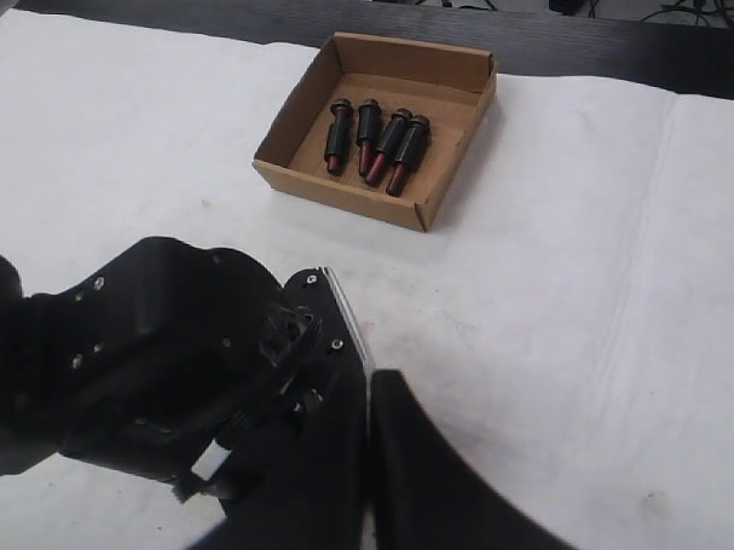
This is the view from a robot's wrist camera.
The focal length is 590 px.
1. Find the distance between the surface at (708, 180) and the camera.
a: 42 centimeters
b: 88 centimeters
a
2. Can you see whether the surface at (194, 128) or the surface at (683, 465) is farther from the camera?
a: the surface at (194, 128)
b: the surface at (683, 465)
a
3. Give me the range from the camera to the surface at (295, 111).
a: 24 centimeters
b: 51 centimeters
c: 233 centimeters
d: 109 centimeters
b
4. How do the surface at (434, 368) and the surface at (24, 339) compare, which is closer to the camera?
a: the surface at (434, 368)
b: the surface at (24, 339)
b
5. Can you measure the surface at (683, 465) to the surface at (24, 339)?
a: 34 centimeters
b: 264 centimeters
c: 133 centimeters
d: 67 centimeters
a
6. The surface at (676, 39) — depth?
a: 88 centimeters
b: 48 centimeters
b
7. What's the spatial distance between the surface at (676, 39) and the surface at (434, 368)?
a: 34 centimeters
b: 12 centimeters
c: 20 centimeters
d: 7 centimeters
a
